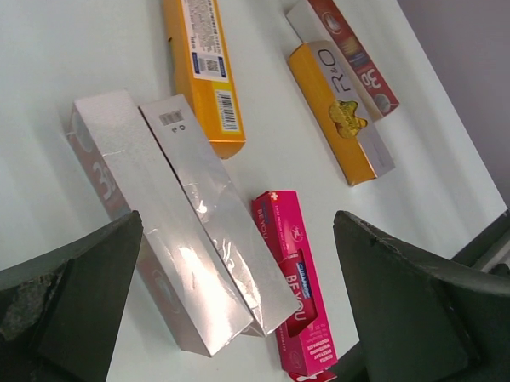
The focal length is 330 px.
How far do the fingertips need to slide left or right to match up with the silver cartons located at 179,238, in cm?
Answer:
4.0 centimetres left.
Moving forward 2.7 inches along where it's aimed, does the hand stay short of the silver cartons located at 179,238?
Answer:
Nope.
